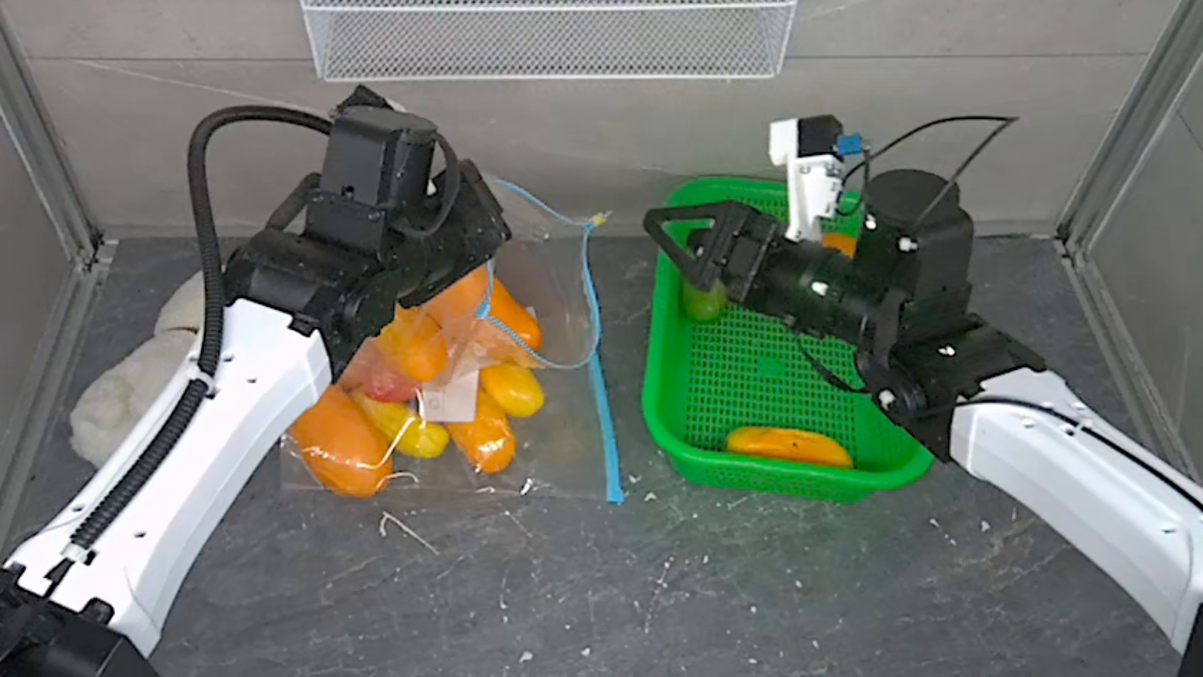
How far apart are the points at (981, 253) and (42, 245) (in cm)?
108.6
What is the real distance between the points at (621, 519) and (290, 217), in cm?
50.3
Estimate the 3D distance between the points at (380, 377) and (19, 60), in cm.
51.2
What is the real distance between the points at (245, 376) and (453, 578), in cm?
48.2
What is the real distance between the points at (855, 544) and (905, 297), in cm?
40.4
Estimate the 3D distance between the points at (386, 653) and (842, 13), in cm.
75.4
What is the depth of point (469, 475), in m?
0.96
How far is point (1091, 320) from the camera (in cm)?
119.2
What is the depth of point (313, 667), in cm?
90.5
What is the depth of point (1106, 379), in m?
1.12
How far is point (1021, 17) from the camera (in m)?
1.06
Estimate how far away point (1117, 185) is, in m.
1.19
